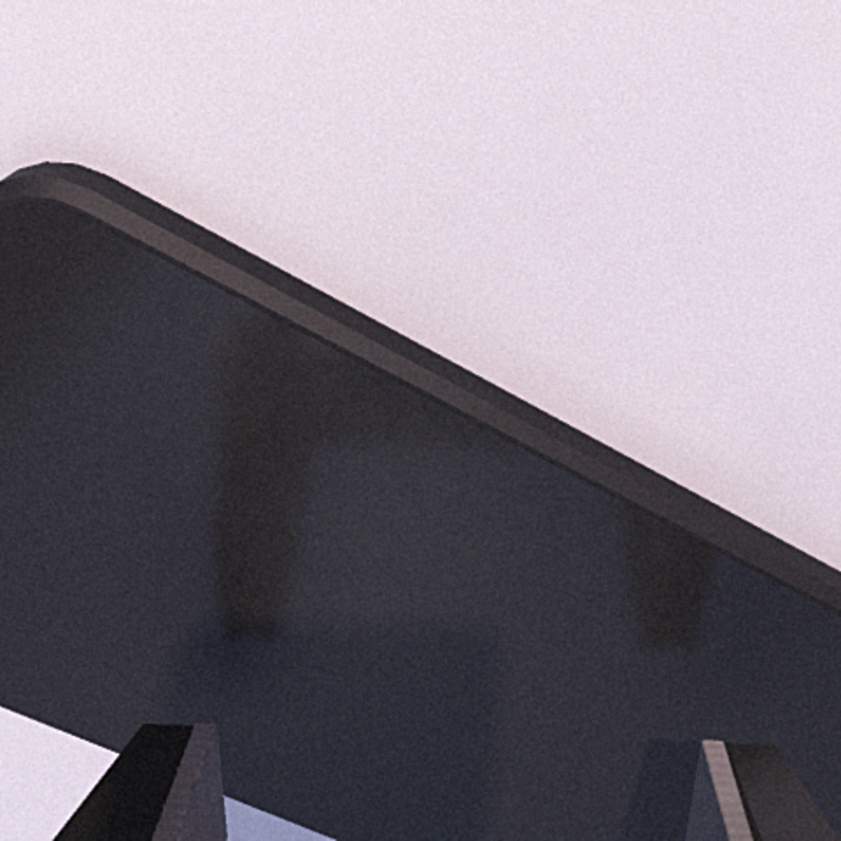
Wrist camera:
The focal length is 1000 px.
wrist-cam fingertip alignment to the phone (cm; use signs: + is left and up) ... [+1.0, +2.0]
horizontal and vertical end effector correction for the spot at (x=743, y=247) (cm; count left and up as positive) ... [-2.9, +5.4]
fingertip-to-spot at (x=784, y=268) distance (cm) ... 6.4
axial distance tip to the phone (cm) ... 1.4
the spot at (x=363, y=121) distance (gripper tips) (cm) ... 6.9
